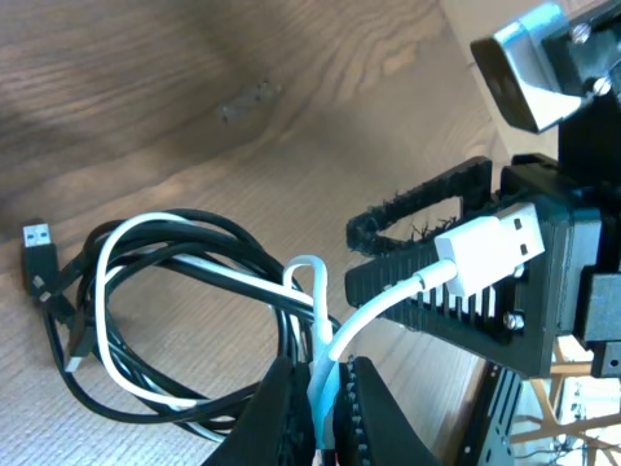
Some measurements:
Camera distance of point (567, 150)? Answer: Around 184 mm.
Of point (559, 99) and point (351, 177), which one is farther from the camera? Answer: Point (351, 177) is more distant.
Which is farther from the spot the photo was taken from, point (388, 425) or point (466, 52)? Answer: Point (466, 52) is farther.
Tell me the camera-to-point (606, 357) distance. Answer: I'd say 143 mm.
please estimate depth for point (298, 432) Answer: It's roughly 77 mm from the lens.
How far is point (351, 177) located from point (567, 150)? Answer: The distance is about 263 mm.
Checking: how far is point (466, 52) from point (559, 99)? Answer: Around 653 mm.
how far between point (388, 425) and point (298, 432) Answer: Straight line: 20 mm.
